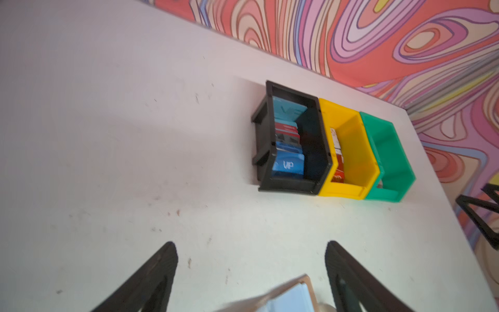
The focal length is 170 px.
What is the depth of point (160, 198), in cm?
24.9
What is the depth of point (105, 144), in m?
0.249
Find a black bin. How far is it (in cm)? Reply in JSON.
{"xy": [314, 145], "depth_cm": 33.5}
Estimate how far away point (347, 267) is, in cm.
7.5
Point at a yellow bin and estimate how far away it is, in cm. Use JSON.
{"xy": [342, 118], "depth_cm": 40.7}
